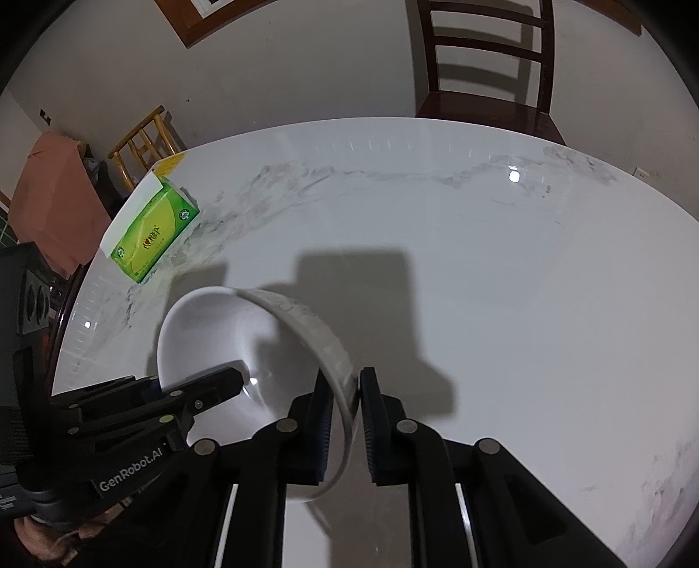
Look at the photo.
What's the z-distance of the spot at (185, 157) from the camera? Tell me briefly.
Maybe 43.2 cm.
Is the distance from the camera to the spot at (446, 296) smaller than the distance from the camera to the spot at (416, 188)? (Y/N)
Y.
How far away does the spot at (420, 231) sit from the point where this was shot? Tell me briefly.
Its depth is about 20.5 cm.
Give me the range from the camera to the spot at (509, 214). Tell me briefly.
18.8 cm.
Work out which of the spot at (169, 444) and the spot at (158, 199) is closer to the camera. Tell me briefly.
The spot at (169, 444) is closer to the camera.
